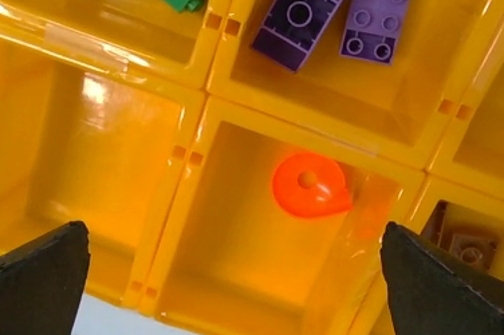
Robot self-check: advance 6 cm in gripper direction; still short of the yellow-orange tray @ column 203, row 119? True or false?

true

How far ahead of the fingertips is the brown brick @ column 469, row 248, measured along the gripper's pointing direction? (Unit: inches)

Something like 4.0 in.

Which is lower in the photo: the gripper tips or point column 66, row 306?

In the photo, point column 66, row 306 appears lower than the gripper tips.

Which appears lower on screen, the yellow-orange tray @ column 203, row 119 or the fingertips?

In the frame, the fingertips appear lower than the yellow-orange tray @ column 203, row 119.

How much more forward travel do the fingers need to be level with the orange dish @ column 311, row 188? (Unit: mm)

129 mm.

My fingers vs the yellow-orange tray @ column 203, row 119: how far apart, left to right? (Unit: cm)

Maybe 2.0 cm to the left.

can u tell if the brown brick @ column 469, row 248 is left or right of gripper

Should be right.

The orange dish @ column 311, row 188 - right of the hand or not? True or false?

true

